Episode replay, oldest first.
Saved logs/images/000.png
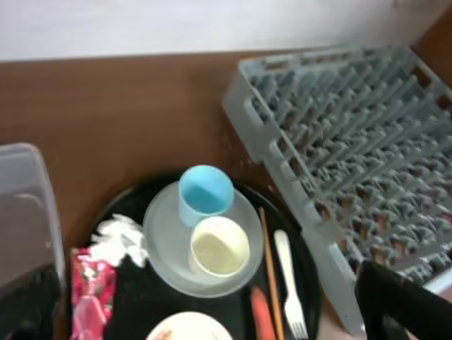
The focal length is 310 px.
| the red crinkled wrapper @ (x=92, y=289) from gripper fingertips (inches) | 13.8 |
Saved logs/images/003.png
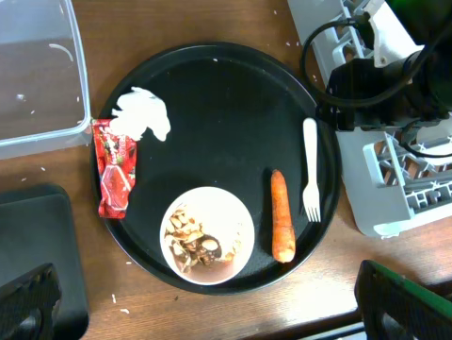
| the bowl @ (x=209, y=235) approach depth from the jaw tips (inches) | 10.0 |
